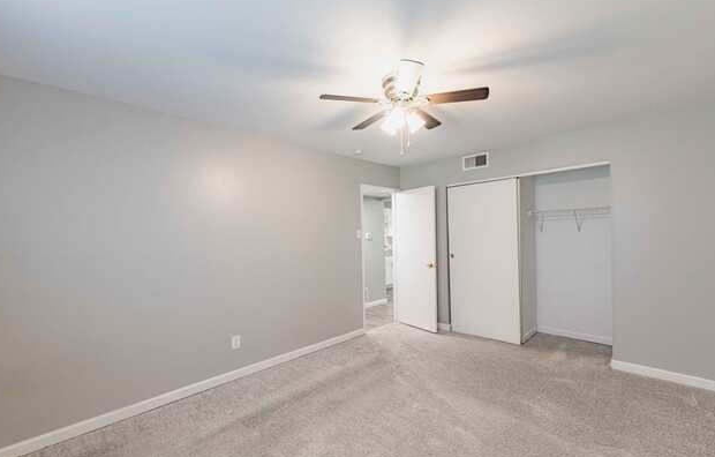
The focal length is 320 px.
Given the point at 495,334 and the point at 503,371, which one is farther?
the point at 495,334

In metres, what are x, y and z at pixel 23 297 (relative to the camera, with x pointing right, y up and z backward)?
(-2.25, -0.46, -2.20)

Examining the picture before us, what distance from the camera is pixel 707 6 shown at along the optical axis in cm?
157

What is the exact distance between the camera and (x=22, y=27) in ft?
5.57

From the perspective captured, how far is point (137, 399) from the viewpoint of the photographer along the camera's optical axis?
2.61 metres

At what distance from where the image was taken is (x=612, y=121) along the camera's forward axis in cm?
323

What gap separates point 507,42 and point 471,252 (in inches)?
118

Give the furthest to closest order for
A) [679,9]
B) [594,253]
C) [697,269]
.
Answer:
[594,253] > [697,269] > [679,9]

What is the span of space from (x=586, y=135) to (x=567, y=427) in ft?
9.22

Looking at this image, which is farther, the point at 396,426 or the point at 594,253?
the point at 594,253

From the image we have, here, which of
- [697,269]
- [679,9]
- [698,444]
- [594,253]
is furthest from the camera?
[594,253]

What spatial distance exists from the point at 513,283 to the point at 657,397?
163 cm

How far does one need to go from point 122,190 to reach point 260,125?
1.31m

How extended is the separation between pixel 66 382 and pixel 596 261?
213 inches

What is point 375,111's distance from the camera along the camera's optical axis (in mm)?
2859

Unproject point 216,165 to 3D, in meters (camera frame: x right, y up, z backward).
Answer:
(-1.36, 0.61, -3.14)

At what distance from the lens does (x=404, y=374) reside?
322 cm

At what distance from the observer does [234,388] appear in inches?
119

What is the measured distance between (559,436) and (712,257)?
6.99ft

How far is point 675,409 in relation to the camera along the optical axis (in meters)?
2.48

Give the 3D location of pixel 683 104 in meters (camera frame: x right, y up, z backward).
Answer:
(2.87, 1.09, -2.82)

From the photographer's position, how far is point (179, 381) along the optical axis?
2.85 meters
